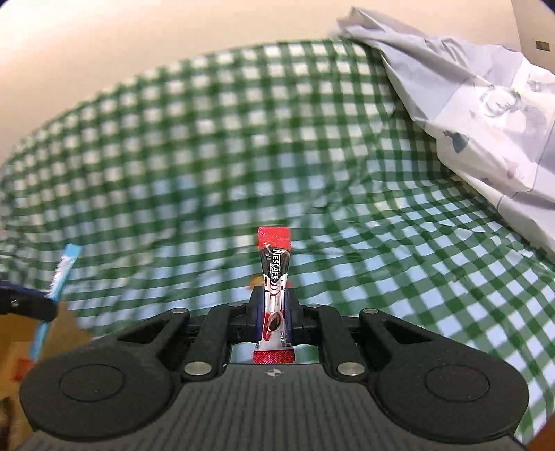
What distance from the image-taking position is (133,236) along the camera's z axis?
552mm

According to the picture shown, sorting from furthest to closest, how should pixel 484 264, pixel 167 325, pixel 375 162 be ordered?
1. pixel 375 162
2. pixel 484 264
3. pixel 167 325

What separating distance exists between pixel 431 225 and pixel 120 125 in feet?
2.42

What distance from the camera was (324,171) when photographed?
22.79 inches

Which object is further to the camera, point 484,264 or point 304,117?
point 304,117

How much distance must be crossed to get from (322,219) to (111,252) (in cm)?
50.7

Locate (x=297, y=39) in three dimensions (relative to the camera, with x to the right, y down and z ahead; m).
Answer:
(0.068, -0.563, 0.604)

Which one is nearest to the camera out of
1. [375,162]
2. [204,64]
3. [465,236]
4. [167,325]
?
[167,325]

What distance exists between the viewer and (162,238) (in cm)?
55.8

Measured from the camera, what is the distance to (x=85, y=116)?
1.545 feet

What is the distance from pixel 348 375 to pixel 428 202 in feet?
2.10

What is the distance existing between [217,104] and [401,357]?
1.925 feet

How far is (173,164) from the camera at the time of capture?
53.5 cm

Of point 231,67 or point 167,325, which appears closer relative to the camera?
point 167,325

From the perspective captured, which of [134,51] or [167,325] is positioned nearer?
[167,325]

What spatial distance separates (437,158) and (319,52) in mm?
441

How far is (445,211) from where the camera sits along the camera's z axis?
523mm

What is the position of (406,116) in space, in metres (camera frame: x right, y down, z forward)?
(0.363, -0.319, 0.597)

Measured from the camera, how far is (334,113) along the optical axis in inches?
22.28

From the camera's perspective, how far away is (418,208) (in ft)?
1.82

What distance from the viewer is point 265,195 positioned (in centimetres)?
57.5

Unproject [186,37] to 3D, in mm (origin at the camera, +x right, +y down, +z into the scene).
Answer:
(-242, -539, 539)

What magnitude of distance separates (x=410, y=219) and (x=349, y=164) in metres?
0.19
